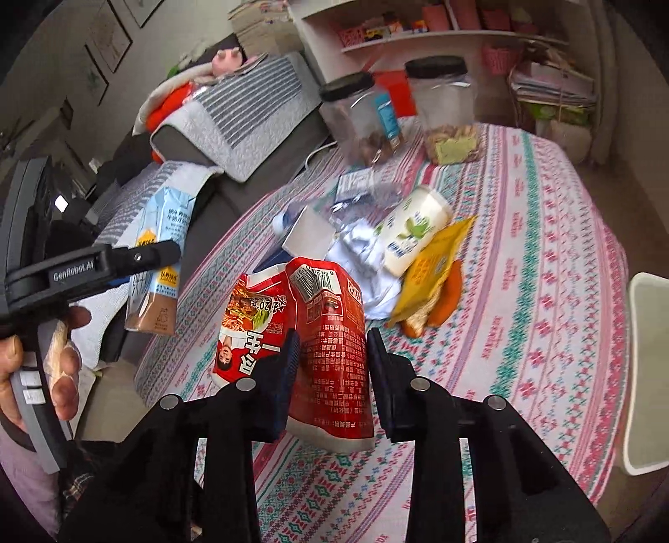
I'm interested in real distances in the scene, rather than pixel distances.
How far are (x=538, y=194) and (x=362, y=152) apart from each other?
289 millimetres

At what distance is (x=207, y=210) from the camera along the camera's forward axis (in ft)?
2.242

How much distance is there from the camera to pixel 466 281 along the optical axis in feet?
0.771

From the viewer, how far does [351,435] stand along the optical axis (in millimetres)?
93

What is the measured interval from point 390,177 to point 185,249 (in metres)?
0.562

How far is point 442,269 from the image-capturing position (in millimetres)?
200

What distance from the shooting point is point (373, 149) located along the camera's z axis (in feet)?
1.303

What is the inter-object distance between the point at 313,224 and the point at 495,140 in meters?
0.370

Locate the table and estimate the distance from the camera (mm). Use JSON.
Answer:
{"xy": [544, 293], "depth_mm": 189}

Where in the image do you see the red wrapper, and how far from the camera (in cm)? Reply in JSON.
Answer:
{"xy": [324, 334], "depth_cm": 11.0}

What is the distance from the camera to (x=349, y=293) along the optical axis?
0.421ft

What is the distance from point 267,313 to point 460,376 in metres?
0.164

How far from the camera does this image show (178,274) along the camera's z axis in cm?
17.2

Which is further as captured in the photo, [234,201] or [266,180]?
[266,180]

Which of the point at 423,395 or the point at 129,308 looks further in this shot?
the point at 129,308

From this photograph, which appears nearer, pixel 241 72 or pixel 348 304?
pixel 348 304

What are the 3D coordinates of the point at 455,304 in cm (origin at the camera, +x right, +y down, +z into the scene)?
(10.9, 2.9, 21.4)

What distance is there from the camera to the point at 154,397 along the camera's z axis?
28.6 centimetres

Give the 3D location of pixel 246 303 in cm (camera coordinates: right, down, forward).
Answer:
(-5.6, 2.0, 15.6)
